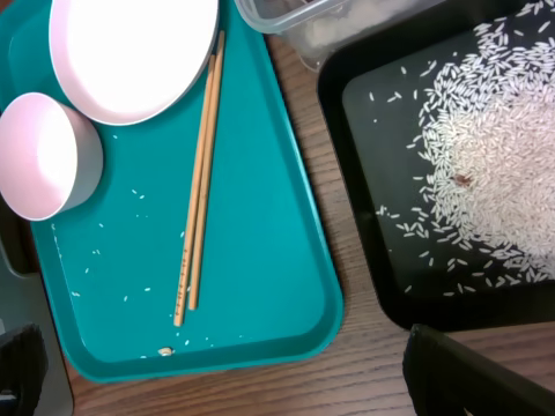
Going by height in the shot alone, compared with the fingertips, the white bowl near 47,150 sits higher.
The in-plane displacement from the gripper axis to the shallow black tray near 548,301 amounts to 20 cm to the right and 7 cm down.
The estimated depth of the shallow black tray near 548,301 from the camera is 22 cm.
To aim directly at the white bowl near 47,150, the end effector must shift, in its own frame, down.
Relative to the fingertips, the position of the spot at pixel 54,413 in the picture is lower.
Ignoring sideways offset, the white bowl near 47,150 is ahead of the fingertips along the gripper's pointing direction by 31 cm.
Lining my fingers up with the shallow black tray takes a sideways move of 20 cm to the right.
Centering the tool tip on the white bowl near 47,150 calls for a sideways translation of 19 cm to the left.
